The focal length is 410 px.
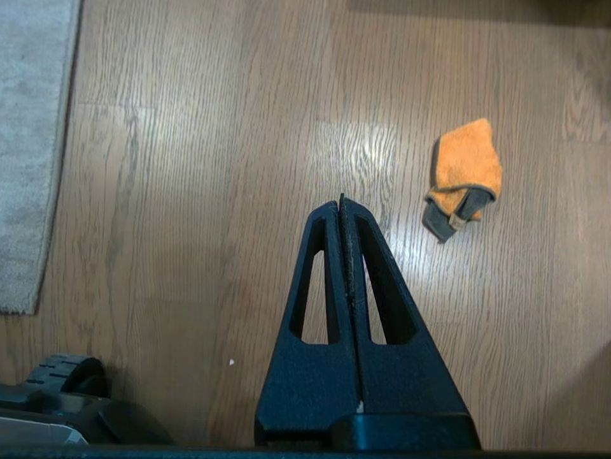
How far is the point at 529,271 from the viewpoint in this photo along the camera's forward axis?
61.3 centimetres

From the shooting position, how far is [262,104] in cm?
63.3

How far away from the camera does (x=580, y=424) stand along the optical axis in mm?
598

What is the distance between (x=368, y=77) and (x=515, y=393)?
52.4cm

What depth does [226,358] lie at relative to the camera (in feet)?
1.99

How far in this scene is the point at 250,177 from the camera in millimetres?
625

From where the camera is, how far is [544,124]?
2.070ft

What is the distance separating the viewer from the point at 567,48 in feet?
2.10

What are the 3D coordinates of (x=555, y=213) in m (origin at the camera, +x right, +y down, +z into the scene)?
(0.383, -0.025, 0.621)

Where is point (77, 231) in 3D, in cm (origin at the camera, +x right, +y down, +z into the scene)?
(-35.2, 0.3, 62.3)

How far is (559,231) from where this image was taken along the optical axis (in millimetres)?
619

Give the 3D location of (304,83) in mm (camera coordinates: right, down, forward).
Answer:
(-3, -227, 634)

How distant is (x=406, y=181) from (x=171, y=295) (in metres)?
0.40

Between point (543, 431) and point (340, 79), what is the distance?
0.61 metres

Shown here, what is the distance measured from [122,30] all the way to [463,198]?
0.58 m

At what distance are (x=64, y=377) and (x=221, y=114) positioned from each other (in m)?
0.42

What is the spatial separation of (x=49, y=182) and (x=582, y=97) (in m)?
0.84

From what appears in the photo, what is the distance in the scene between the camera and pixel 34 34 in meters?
0.64
